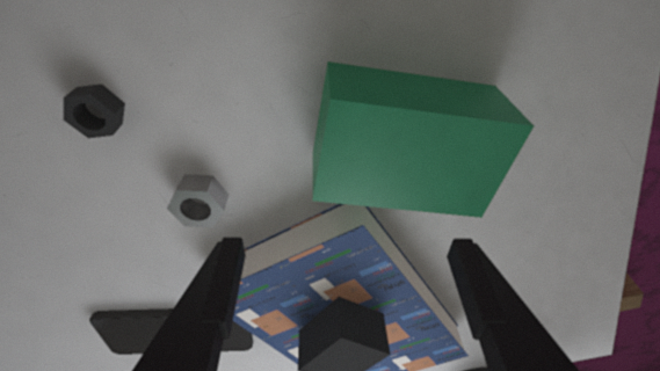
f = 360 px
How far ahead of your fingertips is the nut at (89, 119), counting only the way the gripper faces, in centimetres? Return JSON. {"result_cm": 10.0}
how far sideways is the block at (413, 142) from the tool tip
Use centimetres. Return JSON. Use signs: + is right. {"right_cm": 3.5}
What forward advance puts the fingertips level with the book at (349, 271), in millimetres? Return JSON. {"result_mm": 72}
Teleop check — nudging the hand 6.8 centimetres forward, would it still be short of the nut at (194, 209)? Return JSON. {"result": true}
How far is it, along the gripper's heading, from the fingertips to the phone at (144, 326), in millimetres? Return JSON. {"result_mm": 87}
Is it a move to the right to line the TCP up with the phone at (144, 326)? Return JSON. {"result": false}
